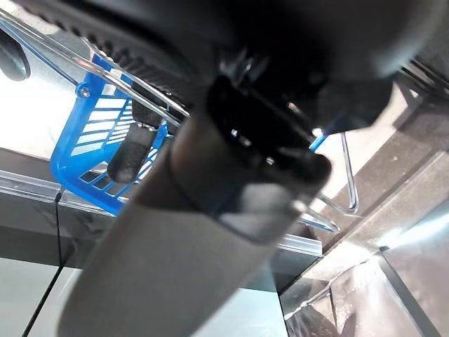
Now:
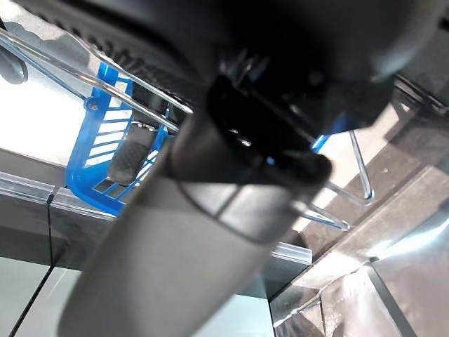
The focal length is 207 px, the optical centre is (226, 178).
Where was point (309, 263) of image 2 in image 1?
[319, 255]
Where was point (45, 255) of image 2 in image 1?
[54, 256]
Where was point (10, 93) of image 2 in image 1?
[13, 90]
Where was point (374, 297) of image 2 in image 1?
[386, 286]
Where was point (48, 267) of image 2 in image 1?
[56, 267]
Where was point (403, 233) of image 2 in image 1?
[413, 221]
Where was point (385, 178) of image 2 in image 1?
[395, 166]
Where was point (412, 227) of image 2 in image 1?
[422, 215]
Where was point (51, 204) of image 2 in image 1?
[59, 203]
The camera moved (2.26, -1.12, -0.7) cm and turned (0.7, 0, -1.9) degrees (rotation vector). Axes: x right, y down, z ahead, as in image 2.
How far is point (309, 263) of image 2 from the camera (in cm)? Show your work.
Match in image 1: (319, 255)
Lens distortion: small
Without the rotation = (319, 255) rotated by (-0.7, 0, 1.9) degrees = (317, 261)
Disparity in x = 317 - 309 = 8 px, too small to triangulate
Depth ≈ 69.1 cm
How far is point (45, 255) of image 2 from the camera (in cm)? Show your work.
Match in image 1: (54, 256)
Lens distortion: small
Without the rotation = (54, 256) rotated by (-0.7, 0, 1.9) degrees = (51, 253)
Disparity in x = 51 - 45 = 6 px, too small to triangulate
Depth ≈ 59.6 cm
